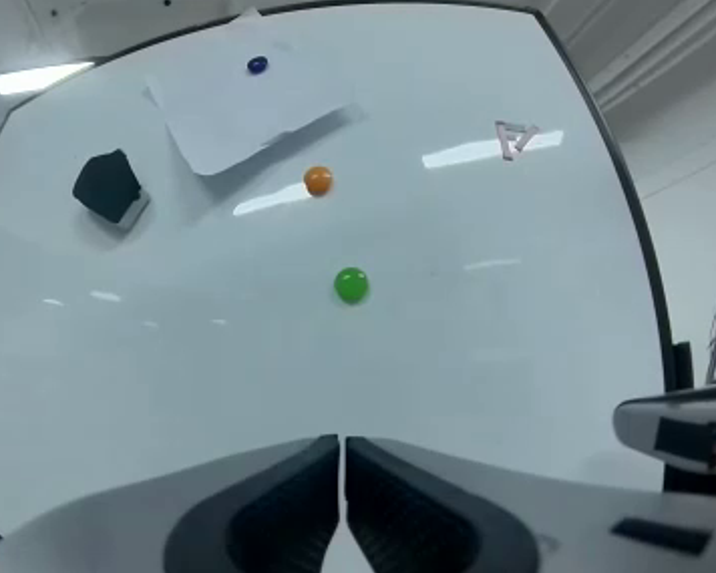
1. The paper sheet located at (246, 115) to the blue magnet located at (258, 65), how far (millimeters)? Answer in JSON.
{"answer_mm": 102}
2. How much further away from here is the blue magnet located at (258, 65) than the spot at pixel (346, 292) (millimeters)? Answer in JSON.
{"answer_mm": 86}
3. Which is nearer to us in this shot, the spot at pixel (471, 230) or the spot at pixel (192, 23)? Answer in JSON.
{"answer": "spot at pixel (471, 230)"}
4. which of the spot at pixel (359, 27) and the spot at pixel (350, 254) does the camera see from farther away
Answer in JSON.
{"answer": "spot at pixel (359, 27)"}
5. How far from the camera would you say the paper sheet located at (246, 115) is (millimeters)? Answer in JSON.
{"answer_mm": 336}
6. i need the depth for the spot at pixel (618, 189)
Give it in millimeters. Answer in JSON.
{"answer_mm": 301}
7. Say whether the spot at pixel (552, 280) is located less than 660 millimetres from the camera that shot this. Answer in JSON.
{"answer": true}
